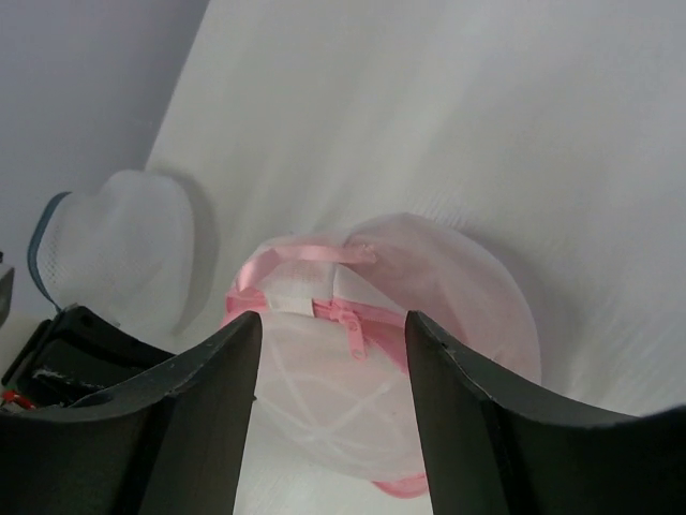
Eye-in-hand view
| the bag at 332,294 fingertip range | 3.4 cm |
